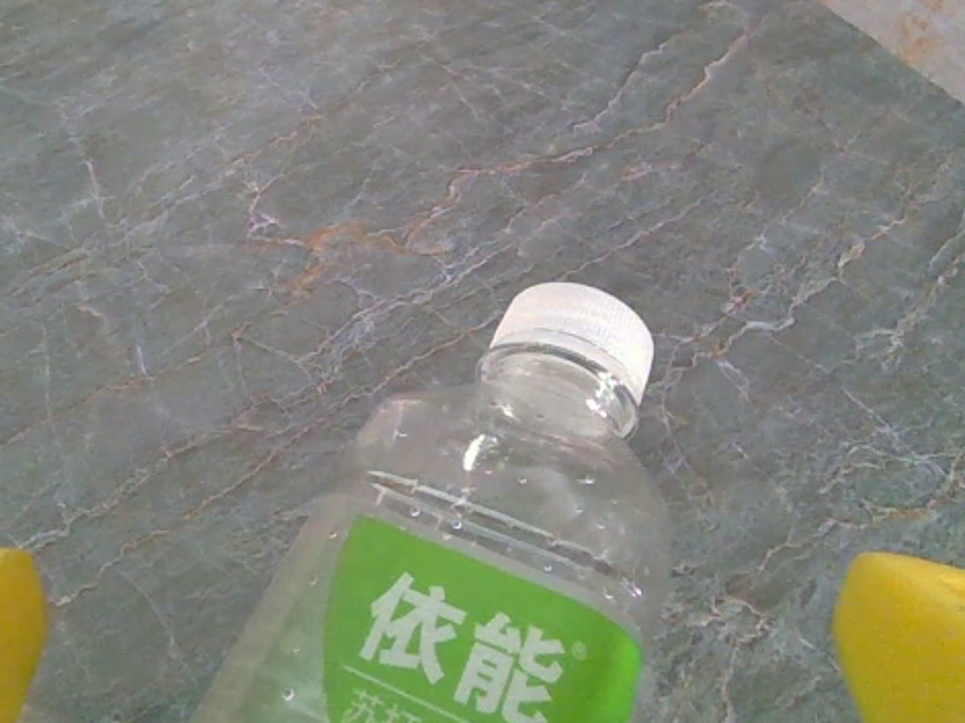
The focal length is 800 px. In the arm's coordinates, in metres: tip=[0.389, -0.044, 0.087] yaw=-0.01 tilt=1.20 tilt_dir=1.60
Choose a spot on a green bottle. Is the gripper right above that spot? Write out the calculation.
Green bottle: pixel (492, 605)
Where the gripper would land: (454, 634)
Error right in the image ~ 0.006 m
Error up in the image ~ 0.004 m
Image right, in the arm's axes = (cos(yaw), sin(yaw)) = (cos(-0.01), sin(-0.01)) = (1.000, -0.010)
Image up, in the arm's axes = (-sin(yaw), cos(yaw)) = (0.010, 1.000)
Move = error right * image right + error up * image up = 0.006 * (1.000, -0.010) + 0.004 * (0.010, 1.000) = (0.006, 0.004) m
Goal = tip + move = (0.389, -0.044) + (0.006, 0.004) = (0.395, -0.040) m
Length of the move = sqrt(0.006**2 + 0.004**2) = 0.007 m
Lined up (within 0.02 m)? 0.007 < 0.02, so yes
